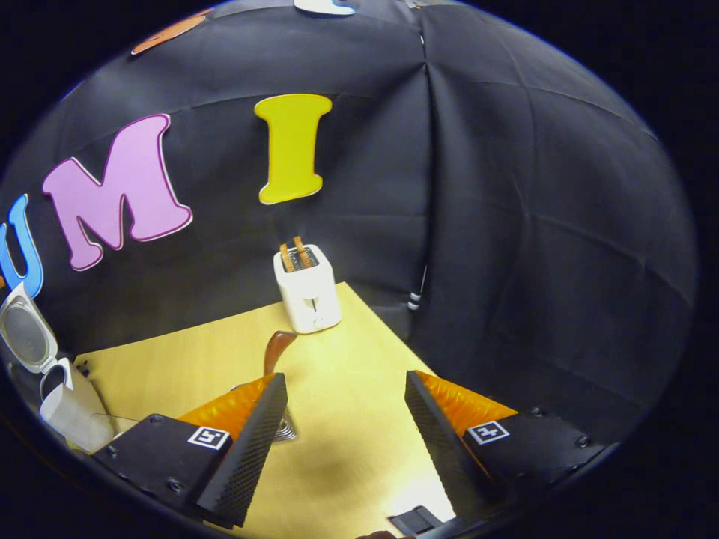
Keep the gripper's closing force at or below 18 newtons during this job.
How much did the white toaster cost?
The photo doesn't show its price, so I can't tell.
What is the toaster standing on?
A light wooden table.
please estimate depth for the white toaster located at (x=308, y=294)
0.510 metres.
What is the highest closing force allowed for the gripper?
18 newtons.
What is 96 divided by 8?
It's 12.
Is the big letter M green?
No, it's pink.
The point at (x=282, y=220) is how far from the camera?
0.584 metres.
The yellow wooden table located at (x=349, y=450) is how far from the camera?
0.281 metres.
